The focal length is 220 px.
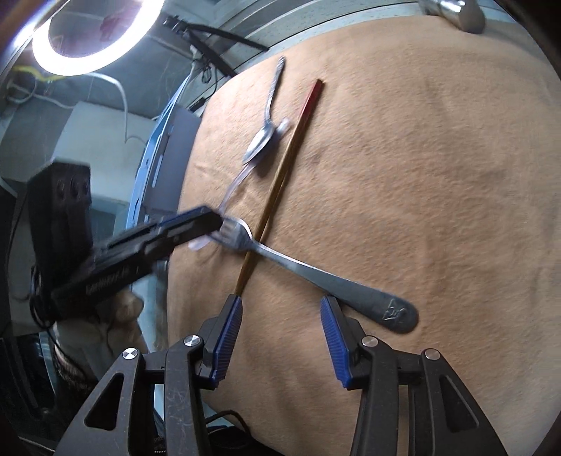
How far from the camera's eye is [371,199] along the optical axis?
123mm

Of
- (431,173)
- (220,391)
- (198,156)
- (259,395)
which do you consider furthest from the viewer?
(198,156)

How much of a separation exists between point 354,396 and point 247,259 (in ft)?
0.429

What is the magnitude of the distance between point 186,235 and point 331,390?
0.145 m

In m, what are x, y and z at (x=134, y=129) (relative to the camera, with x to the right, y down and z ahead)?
(-0.449, -0.349, 0.479)

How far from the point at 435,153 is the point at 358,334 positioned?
4.36 inches

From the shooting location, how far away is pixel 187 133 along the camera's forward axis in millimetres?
280

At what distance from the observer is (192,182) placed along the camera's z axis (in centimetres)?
26.8

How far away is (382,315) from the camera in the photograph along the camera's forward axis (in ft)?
0.347

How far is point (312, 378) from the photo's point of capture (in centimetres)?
12.9

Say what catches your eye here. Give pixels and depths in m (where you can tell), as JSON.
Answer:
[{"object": "ring light", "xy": [87, 35]}, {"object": "chopstick", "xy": [280, 175], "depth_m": 0.167}, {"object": "fork", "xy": [315, 276], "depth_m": 0.132}]

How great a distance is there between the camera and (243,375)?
169mm

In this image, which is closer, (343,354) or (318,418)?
(343,354)

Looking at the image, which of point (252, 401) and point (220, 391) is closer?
point (252, 401)

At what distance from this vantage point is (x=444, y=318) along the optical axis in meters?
0.086

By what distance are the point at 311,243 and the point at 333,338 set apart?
75 millimetres

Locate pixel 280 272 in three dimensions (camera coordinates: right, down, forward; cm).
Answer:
(-0.1, 2.0, 16.0)

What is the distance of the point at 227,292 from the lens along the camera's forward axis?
0.193m
